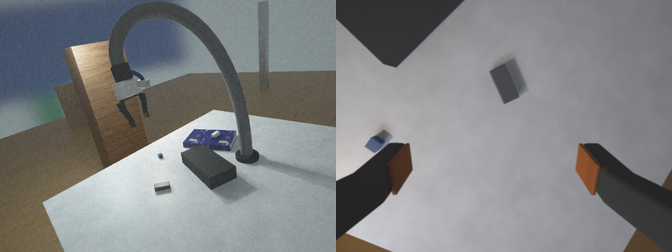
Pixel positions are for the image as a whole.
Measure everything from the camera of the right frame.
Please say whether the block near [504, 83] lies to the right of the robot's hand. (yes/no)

Yes.

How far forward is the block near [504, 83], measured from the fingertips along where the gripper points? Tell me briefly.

Estimated 241 millimeters.

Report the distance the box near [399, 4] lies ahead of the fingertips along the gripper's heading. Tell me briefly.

Around 216 millimeters to go.

